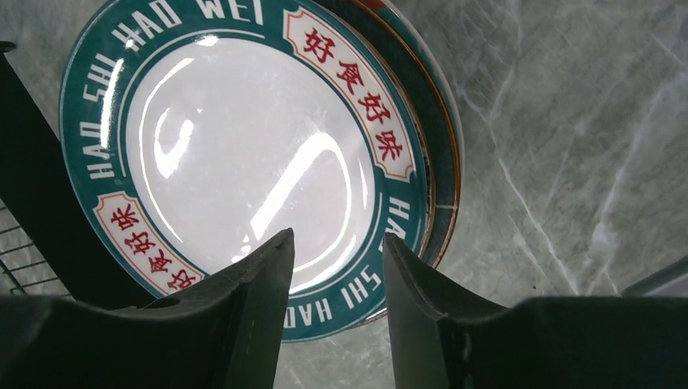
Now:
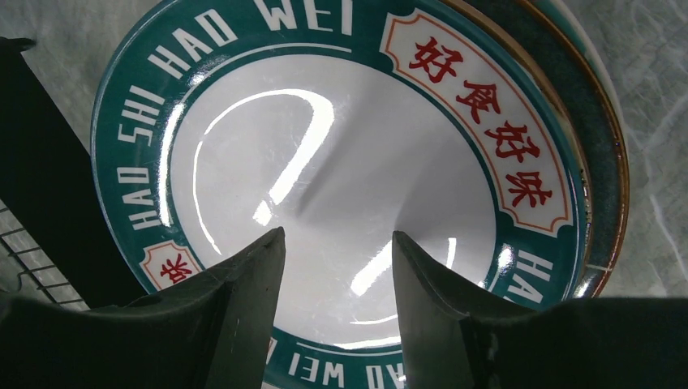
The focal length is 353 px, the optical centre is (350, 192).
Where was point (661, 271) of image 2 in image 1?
[518, 222]
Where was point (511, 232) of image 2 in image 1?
[383, 182]
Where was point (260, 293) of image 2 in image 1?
on the gripper
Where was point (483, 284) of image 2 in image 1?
[369, 227]
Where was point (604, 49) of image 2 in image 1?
[447, 47]
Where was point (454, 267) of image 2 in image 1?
[348, 215]
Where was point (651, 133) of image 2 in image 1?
[490, 109]
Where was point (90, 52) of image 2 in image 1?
[63, 53]
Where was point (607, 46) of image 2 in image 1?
[449, 44]
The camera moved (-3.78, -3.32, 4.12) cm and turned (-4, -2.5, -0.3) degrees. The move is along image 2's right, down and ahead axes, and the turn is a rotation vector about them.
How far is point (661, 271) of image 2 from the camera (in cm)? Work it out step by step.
Same point in image 1: (518, 222)
Lens distortion: small
Corrected for the turn = (518, 222) rotated by (4, 2.5, 0.3) degrees = (537, 199)
Disparity in x = 537 - 661 = -124 px
Pixels from centre = 537 - 350 = 187 px
Depth = (focal length * move right - pixels from centre * move ahead) / disparity = (353 * (-3.78) - 187 * 4.12) / (-124) = (-1334.34 - 770.44) / (-124) = -2104.78 / (-124) = 17.0 cm
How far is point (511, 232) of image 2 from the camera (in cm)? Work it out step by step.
Same point in image 1: (383, 182)
Lens distortion: small
Corrected for the turn = (383, 182) rotated by (4, 2.5, 0.3) degrees = (399, 157)
Disparity in x = 399 - 511 = -112 px
Pixels from centre = 399 - 350 = 49 px
Depth = (focal length * move right - pixels from centre * move ahead) / disparity = (353 * (-3.78) - 49 * 4.12) / (-112) = (-1334.34 - 201.88) / (-112) = -1536.22 / (-112) = 13.7 cm
